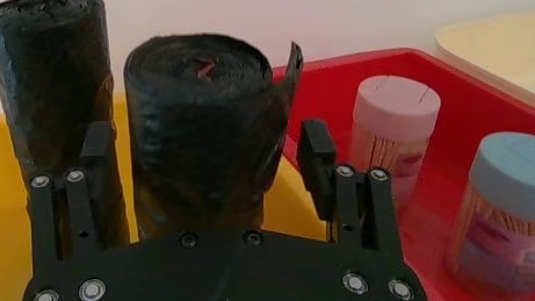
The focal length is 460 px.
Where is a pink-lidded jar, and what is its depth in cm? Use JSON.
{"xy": [395, 114], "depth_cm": 26.7}
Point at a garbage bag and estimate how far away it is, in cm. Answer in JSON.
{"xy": [209, 109], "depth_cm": 11.7}
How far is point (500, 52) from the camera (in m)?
0.478
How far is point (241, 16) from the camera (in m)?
0.387
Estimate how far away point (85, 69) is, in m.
0.177
